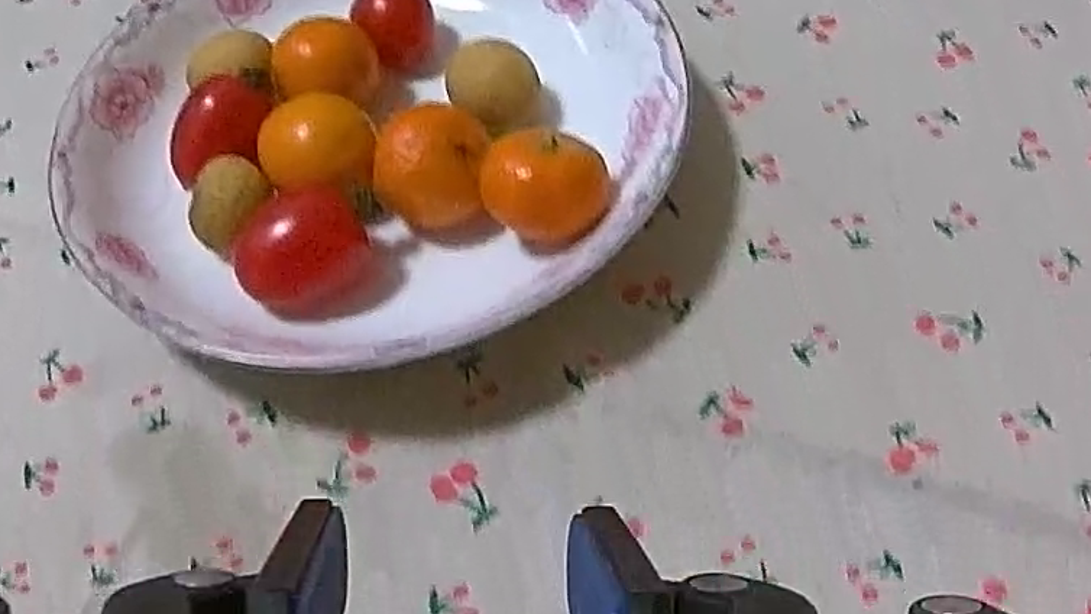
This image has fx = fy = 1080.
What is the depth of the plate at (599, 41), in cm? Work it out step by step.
Real span ≈ 18.1 cm
Edges: (59, 232), (680, 48)
Span in the image = √((680 - 59)² + (232 - 48)²) = 648 px
Distance = focal length · real span / span in the image = 1080 · 18.1 / 648 = 30.2 cm
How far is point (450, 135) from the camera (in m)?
0.28
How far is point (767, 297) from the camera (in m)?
0.28
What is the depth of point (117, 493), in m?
0.27
